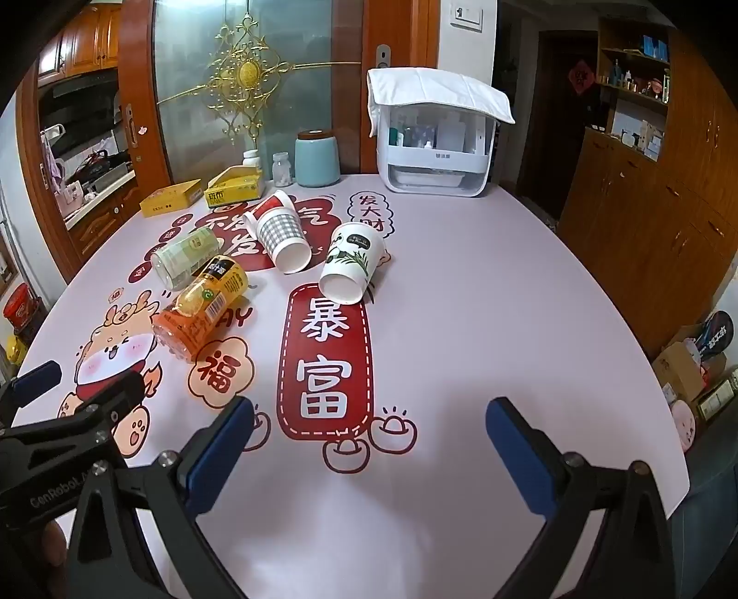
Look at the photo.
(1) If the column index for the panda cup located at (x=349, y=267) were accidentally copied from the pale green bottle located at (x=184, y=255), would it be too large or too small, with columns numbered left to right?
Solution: Too small.
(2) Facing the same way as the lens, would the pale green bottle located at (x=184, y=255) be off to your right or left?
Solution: Left.
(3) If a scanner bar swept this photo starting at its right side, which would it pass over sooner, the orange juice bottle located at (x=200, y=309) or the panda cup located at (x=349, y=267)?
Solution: The panda cup.
